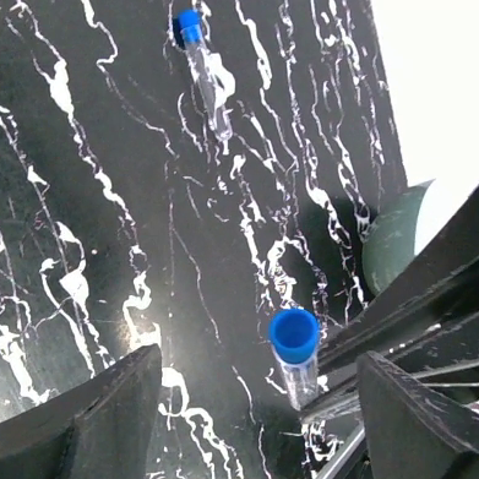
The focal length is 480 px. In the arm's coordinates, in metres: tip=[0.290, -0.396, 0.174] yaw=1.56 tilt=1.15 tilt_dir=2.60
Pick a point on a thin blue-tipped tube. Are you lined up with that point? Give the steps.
Thin blue-tipped tube: at (294, 330)
Where the gripper would land, going straight down: (261, 360)
Offset right in the image ≈ -0.009 m, after correcting for the viewing angle (in raw pixels, the point is right of the landing spot)
Offset up in the image ≈ 0.010 m
Image right, in the arm's axes = (cos(yaw), sin(yaw)) = (cos(1.56), sin(1.56)) = (0.011, 1.000)
Image up, in the arm's axes = (-sin(yaw), cos(yaw)) = (-1.000, 0.011)
Move = offset right × image right + offset up × image up = -0.009 × (0.011, 1.000) + 0.010 × (-1.000, 0.011) = (-0.010, -0.009) m
Goal = tip + move = (0.290, -0.396) + (-0.010, -0.009) = (0.280, -0.405) m
Length of the move = √((-0.010)² + (-0.009)²) = 0.013 m
Lined up (within 0.02 m)? 0.013 < 0.02, so yes
